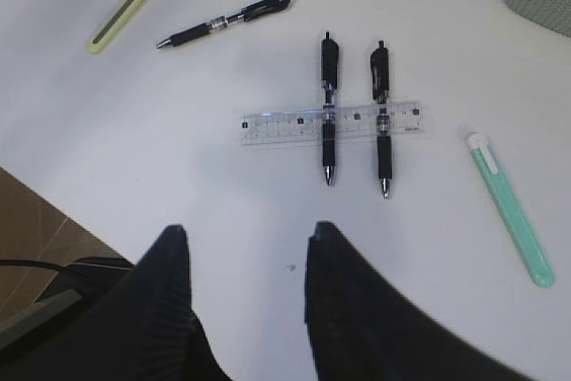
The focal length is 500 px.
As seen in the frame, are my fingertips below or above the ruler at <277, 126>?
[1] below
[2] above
[1]
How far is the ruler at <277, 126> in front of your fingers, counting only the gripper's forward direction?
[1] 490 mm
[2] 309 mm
[2]
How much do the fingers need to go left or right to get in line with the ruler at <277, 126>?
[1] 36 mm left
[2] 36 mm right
[2]
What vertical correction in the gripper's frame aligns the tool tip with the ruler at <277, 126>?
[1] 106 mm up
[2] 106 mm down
[2]
